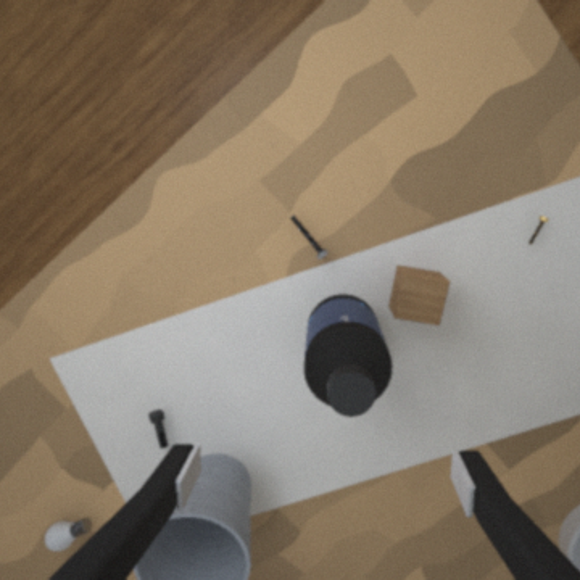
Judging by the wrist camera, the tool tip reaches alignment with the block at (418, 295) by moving up.
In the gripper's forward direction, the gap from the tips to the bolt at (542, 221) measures 10 inches.
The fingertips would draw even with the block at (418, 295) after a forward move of 8 inches.
